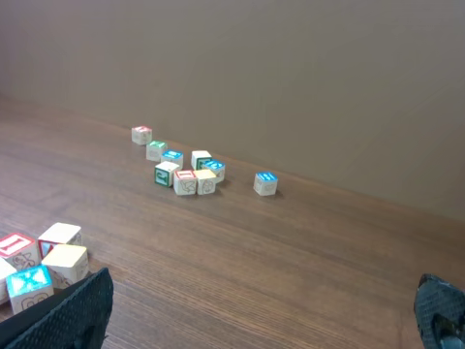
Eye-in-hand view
Where along the depth axis is the circle located at (25, 271), counting from the camera? Give it in centimetres. Number only.
27.8

Operator check: the circle located at (25, 271) left or right of TCP?
left

